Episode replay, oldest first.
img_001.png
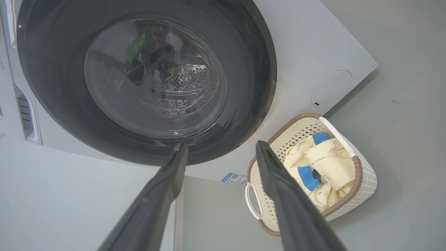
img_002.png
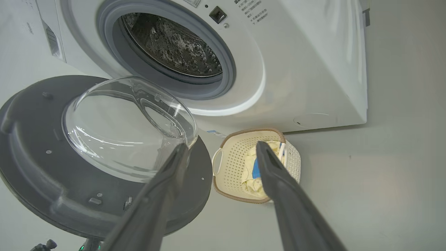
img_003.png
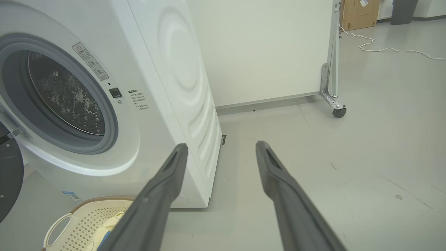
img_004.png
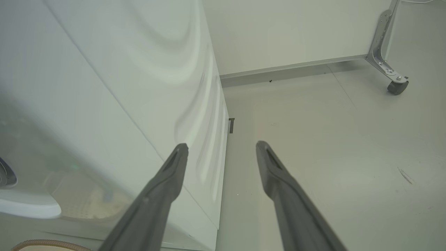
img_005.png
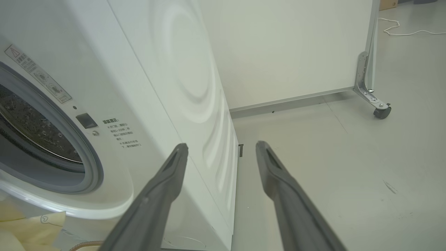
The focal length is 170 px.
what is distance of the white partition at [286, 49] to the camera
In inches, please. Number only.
28.1
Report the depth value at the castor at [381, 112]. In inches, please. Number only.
26.0
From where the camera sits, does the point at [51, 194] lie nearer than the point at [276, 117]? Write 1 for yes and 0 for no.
1
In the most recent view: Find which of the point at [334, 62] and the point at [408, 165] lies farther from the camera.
point at [334, 62]
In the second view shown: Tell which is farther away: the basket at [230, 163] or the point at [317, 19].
basket at [230, 163]
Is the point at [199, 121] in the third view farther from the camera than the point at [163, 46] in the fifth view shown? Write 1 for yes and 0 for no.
1
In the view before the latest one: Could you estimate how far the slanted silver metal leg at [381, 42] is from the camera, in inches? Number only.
24.5
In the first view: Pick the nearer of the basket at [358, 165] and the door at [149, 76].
basket
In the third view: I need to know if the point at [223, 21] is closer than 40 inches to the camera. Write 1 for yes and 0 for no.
1
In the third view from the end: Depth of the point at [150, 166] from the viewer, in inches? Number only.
19.0
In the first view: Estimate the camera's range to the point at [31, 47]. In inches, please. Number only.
10.8
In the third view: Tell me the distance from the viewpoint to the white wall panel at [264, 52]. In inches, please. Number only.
34.3
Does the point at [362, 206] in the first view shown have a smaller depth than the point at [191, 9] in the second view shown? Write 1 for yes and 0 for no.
0
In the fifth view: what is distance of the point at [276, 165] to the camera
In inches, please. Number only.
3.8
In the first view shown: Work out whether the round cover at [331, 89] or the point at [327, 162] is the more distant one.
round cover at [331, 89]
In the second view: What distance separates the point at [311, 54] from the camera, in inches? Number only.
10.9
